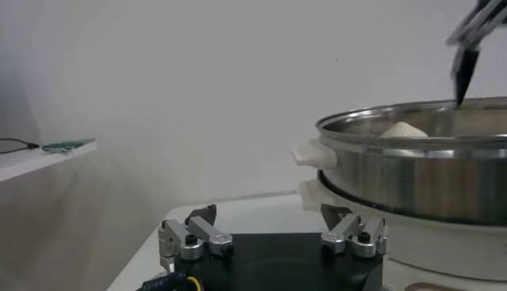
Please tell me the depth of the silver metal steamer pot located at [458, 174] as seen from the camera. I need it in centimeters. Estimated at 20.6cm.
